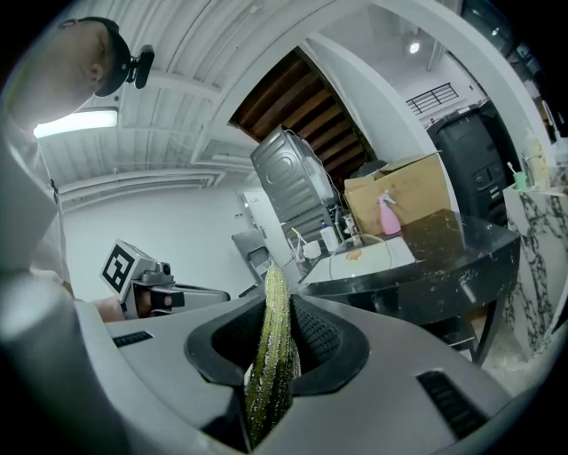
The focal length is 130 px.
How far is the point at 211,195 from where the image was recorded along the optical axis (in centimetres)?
247.8

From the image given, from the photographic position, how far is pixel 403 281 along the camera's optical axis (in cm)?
24.8

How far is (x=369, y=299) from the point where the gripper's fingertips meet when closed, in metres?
0.33

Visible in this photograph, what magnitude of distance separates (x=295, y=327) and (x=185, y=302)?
5.66 inches

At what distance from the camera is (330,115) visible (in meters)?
1.54

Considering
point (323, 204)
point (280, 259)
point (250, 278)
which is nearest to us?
point (323, 204)

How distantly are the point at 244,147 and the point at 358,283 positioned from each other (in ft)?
8.64

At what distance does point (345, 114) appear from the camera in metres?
1.51

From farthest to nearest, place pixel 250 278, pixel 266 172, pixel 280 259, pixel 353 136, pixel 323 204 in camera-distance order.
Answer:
pixel 280 259 → pixel 250 278 → pixel 353 136 → pixel 266 172 → pixel 323 204

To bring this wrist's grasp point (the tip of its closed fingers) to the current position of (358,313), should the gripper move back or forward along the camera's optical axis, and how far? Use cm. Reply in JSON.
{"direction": "back", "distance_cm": 4.7}

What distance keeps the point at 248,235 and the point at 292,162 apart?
70.39 inches

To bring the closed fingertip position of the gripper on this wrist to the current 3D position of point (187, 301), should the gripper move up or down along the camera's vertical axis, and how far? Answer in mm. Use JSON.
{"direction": "down", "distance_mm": 43}

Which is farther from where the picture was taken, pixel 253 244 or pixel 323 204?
pixel 253 244

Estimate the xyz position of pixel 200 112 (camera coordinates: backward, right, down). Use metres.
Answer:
(-1.281, -1.086, -1.506)

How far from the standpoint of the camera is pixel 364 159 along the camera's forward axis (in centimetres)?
218.6

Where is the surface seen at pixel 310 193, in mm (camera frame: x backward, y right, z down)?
(-1114, 237, -284)

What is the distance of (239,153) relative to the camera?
2278mm

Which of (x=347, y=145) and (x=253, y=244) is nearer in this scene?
(x=347, y=145)

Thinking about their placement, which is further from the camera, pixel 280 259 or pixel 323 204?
pixel 280 259

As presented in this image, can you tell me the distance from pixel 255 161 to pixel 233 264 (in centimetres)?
177.4

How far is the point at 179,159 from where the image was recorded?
1828mm

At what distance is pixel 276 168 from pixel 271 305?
129.2 cm

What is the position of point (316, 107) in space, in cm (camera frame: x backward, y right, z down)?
(-145.5, 46.6, -162.4)

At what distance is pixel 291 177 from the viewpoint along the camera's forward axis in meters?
1.17

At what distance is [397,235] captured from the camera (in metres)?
0.53

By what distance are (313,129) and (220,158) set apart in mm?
1555

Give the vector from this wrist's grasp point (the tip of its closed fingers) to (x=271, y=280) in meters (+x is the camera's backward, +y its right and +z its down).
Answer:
(-0.001, -0.003, -0.008)
